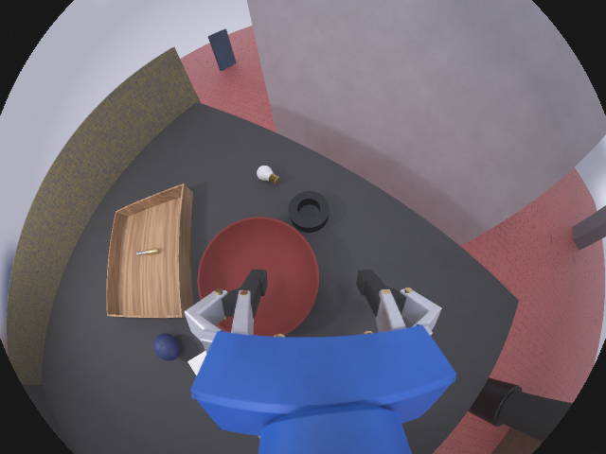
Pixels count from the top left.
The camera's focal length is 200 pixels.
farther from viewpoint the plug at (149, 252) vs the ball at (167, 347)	the plug
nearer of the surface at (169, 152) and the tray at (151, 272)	the tray at (151, 272)
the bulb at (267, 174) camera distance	30.3 centimetres
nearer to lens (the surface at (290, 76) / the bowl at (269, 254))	the bowl at (269, 254)
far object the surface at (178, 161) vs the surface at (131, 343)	the surface at (178, 161)
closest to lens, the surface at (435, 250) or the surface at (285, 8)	the surface at (435, 250)
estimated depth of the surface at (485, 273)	23.4 centimetres
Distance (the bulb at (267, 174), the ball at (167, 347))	30.0 centimetres
